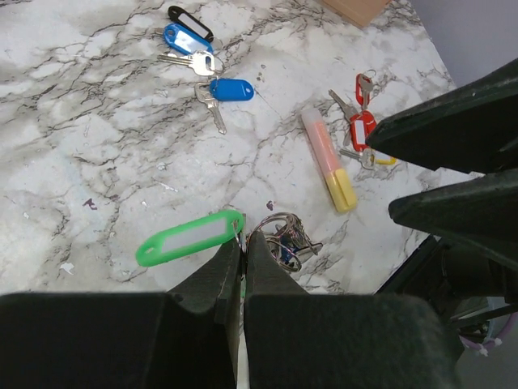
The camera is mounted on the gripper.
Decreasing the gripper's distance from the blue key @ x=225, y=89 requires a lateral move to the left.
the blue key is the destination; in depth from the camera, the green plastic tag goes farther
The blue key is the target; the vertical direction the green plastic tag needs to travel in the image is up.
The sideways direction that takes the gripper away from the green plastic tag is right.
